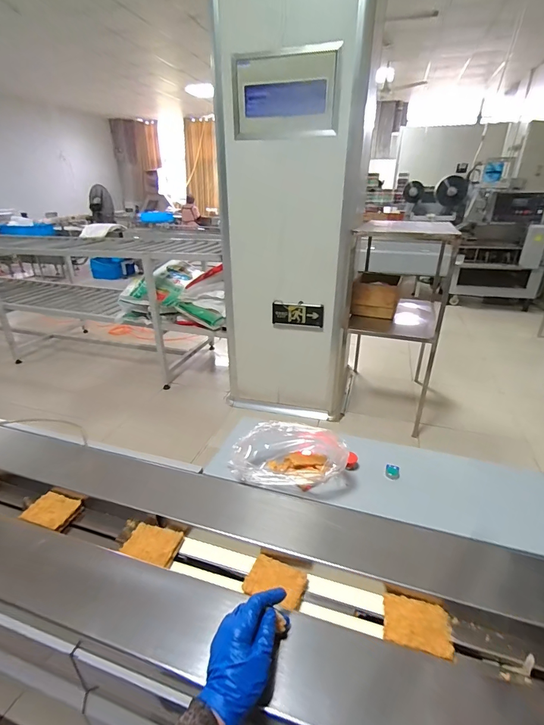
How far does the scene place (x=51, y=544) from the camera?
1.982ft

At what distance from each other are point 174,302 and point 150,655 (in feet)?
6.959

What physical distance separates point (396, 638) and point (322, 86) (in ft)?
6.626

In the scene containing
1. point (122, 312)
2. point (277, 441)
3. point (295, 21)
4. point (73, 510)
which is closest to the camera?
point (73, 510)

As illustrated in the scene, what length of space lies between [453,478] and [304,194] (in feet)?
5.123

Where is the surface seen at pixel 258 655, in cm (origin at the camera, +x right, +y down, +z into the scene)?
(-1.6, 33.9, 40.7)

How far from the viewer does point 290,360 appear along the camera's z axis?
2.299m

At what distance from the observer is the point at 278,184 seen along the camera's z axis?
1.855m

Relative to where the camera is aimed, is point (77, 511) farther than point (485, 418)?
No

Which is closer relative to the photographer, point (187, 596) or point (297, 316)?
point (187, 596)

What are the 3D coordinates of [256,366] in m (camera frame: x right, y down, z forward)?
(-0.107, 0.030, 2.383)

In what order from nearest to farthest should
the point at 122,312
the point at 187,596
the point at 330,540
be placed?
the point at 187,596 < the point at 330,540 < the point at 122,312

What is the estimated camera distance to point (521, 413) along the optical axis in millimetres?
2349

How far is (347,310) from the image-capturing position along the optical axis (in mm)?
2033

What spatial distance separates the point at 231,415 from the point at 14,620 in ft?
6.208

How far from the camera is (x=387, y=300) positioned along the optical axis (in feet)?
6.838

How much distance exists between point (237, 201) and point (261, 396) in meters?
1.256

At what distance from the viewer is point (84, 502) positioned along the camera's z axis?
28.76 inches

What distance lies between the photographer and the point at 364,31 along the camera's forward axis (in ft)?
4.905

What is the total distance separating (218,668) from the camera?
0.400 m

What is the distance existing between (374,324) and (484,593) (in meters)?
1.608

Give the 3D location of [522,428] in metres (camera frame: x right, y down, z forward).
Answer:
(1.543, 0.408, 2.163)
